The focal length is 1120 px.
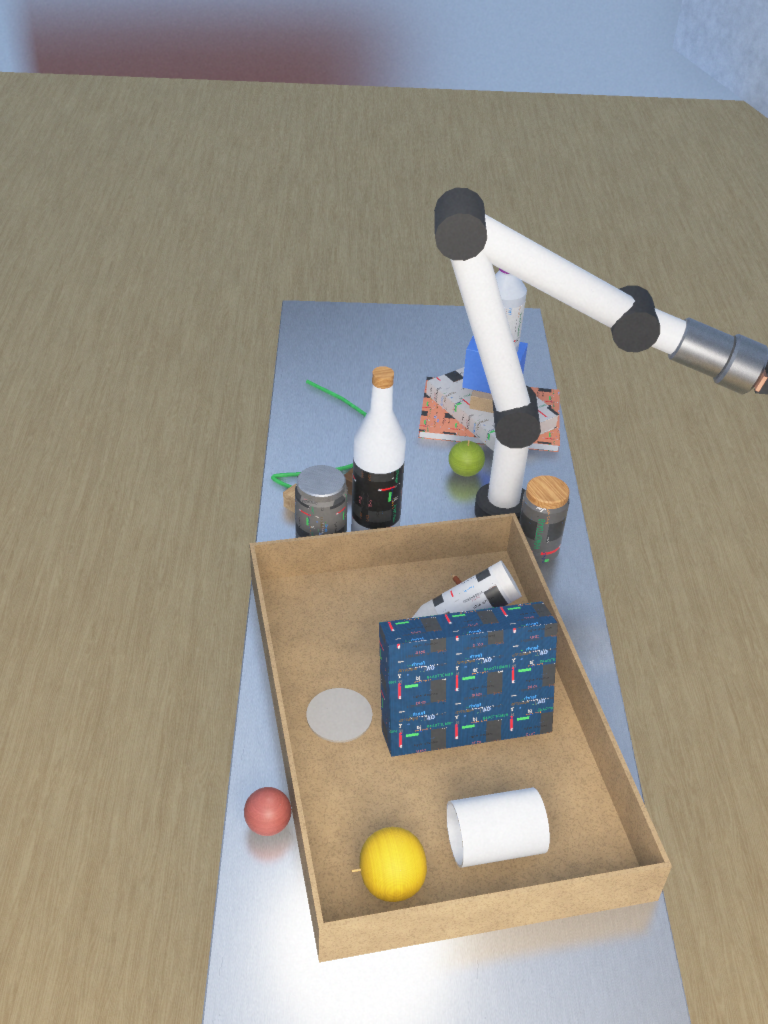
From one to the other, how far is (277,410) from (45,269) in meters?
2.51

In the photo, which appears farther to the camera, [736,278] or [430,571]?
[736,278]

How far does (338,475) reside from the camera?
166.7cm

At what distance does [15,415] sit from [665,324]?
8.007 feet

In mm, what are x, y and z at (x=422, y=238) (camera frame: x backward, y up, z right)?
(-4442, 1082, 152)

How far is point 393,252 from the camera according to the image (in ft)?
14.27

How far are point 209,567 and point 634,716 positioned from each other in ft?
3.84

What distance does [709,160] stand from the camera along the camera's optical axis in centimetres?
510.3

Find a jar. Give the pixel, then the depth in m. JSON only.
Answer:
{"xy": [320, 502], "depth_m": 1.640}

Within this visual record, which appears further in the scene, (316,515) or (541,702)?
(316,515)

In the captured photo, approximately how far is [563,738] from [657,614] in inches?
61.79

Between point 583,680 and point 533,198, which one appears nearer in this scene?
point 583,680

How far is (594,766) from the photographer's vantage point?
4.726 feet

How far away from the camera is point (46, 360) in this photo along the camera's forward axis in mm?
3710

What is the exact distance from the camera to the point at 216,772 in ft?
8.32

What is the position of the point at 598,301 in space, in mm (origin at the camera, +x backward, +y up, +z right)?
(-1556, 292, 297)

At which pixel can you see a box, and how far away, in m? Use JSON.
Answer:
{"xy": [467, 677], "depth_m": 1.393}

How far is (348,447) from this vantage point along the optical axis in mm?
1913

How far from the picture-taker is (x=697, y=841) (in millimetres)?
2457
